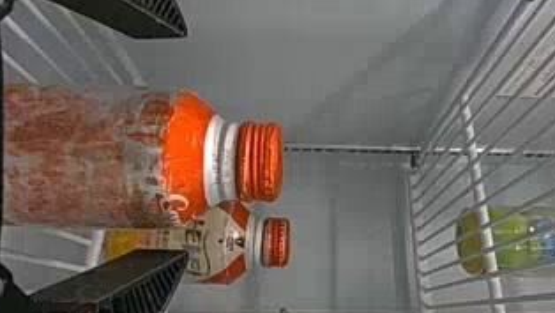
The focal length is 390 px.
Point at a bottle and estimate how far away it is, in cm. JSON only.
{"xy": [126, 158], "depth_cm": 14.9}
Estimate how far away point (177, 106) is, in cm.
15.9
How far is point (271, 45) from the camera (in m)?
0.29
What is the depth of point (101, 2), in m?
0.14
